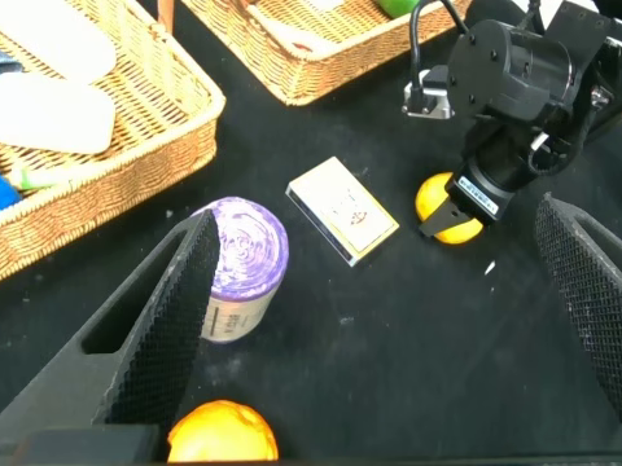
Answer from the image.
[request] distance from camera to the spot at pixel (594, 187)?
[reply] approx. 53.6 cm
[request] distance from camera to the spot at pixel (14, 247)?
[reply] approx. 29.0 cm
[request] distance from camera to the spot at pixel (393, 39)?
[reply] approx. 50.1 cm
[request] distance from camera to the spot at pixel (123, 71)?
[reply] approx. 40.6 cm
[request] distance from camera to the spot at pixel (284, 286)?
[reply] approx. 35.7 cm
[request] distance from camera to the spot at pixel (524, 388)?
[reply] approx. 37.1 cm
